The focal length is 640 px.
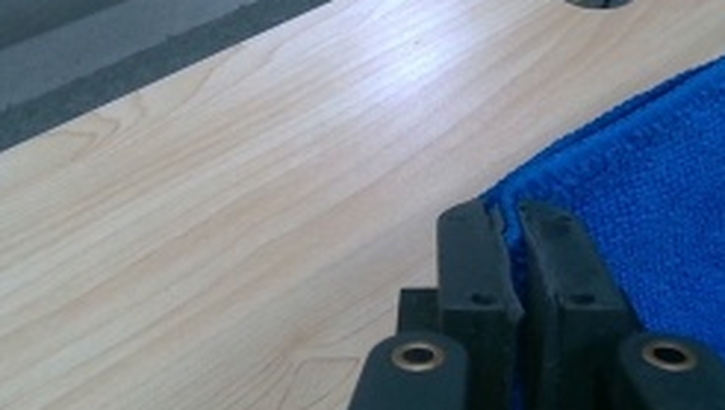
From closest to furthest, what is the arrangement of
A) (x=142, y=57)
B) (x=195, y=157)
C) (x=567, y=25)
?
(x=195, y=157) → (x=567, y=25) → (x=142, y=57)

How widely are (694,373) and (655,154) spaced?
64mm

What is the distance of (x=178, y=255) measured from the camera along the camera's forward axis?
25.8cm

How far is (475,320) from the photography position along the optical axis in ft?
0.24

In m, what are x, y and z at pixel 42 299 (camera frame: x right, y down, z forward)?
(-0.118, 0.035, 0.252)

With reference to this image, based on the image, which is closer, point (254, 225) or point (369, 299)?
point (369, 299)

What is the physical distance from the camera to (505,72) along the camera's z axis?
0.31 meters

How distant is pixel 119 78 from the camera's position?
130.0 cm

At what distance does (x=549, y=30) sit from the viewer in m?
0.32

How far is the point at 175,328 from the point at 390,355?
0.604ft

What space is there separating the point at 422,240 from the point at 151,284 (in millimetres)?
103

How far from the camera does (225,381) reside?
220mm

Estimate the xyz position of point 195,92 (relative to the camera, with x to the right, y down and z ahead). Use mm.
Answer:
(-79, -54, 321)

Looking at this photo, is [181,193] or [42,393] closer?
[42,393]

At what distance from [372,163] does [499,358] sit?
8.11 inches

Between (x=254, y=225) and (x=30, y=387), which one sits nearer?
(x=30, y=387)

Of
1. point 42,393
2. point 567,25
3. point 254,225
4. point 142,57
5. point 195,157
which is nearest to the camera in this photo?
point 42,393

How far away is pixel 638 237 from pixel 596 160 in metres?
0.02

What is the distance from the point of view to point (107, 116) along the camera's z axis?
0.32m

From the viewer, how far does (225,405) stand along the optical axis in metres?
0.21

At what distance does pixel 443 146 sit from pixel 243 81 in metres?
0.11

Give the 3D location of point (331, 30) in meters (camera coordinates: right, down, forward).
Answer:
(-0.015, -0.091, 0.343)

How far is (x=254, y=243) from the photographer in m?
0.26
